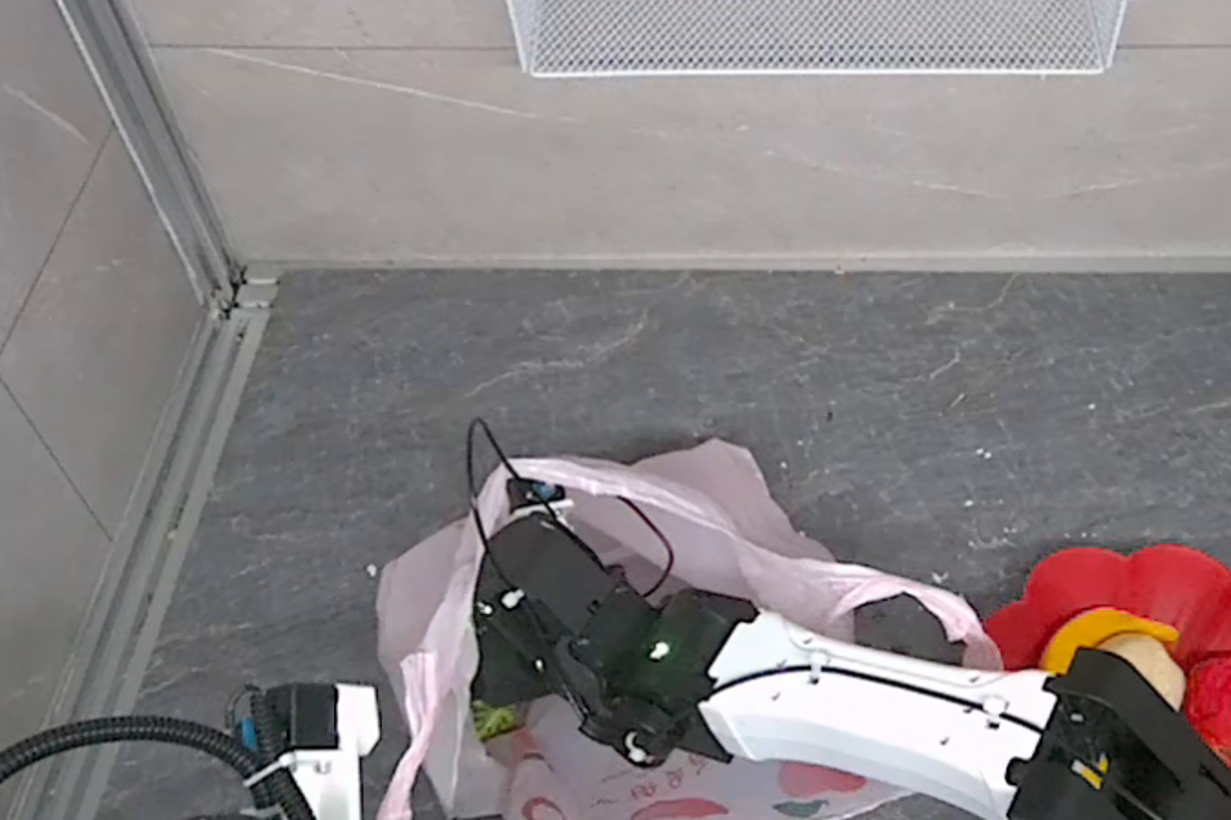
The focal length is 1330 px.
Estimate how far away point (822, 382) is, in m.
1.151
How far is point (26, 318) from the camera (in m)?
0.975
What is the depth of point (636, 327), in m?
1.191
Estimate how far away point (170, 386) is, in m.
1.218
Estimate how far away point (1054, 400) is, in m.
1.140
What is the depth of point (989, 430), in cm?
111.9
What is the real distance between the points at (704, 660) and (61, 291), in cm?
65.4
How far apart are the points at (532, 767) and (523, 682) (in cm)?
5.9
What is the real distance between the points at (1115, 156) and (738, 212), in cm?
34.2
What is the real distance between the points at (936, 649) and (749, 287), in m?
0.555
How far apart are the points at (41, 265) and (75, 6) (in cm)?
20.0
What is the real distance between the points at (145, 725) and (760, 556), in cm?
33.9
